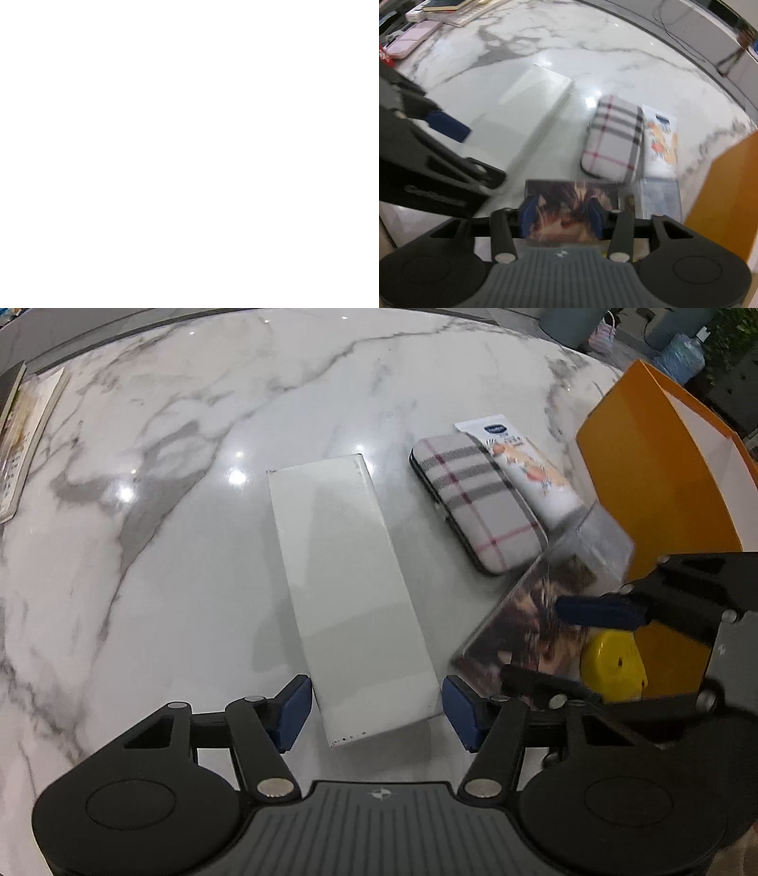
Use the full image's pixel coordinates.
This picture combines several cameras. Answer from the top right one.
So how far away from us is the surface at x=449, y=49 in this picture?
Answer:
27.2 centimeters
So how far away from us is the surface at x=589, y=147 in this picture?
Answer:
19.7 centimeters
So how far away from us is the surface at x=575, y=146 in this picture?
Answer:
21.8 centimeters
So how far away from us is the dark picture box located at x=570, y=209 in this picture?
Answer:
16.6 centimeters
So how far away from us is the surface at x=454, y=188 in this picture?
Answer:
7.4 centimeters
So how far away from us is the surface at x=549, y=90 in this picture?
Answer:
20.9 centimeters
